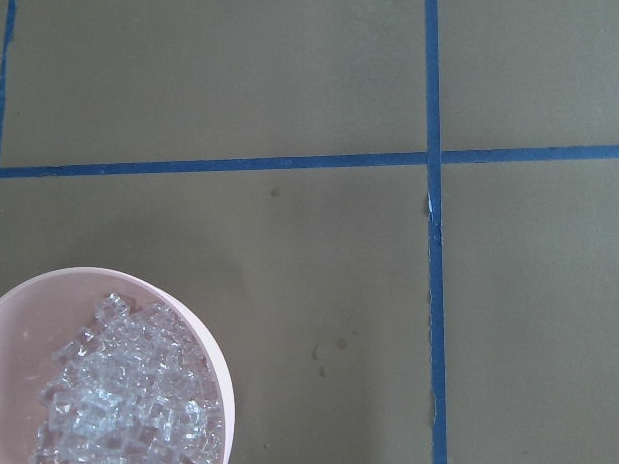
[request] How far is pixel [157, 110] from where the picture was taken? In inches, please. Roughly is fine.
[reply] 16
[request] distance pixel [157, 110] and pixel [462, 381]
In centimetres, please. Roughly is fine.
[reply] 34
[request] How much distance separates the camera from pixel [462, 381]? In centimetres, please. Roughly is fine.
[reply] 35
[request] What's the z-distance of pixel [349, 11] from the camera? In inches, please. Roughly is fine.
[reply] 16
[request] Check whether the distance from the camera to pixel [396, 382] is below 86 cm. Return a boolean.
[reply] True
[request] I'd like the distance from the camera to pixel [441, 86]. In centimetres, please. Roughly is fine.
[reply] 38
